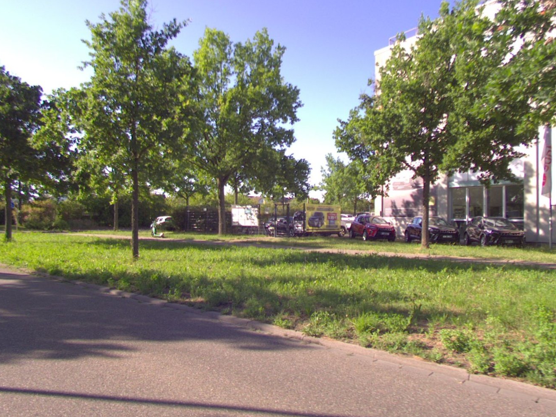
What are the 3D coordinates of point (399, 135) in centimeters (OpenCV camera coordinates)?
(470, -273, 1653)

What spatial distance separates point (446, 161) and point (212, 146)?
503 inches

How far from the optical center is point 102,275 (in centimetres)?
1074

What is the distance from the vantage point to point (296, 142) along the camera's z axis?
27421 millimetres

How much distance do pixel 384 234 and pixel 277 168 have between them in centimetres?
734

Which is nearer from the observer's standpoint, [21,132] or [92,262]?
[92,262]

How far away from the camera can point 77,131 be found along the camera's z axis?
13.2m

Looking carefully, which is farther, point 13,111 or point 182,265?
point 13,111

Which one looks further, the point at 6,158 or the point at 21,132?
the point at 21,132

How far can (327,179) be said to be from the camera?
173 feet

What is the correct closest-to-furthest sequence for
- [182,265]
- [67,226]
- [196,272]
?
[196,272], [182,265], [67,226]

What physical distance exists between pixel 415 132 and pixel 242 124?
10.5m

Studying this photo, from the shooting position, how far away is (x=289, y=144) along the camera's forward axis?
25780 millimetres

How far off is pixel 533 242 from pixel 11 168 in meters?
27.3

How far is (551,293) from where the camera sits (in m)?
7.65

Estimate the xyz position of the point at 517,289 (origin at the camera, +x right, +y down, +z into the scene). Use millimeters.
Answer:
(4437, 1468, 8008)

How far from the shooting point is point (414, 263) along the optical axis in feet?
41.6

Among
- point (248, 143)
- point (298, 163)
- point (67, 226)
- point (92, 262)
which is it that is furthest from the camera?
point (67, 226)

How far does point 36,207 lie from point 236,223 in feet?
98.7

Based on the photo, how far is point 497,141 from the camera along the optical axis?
15.8m

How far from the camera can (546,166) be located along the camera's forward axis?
18613mm

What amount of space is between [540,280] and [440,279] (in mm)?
2086

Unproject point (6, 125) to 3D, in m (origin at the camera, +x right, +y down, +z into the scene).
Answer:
(-12.61, -3.75, 19.11)
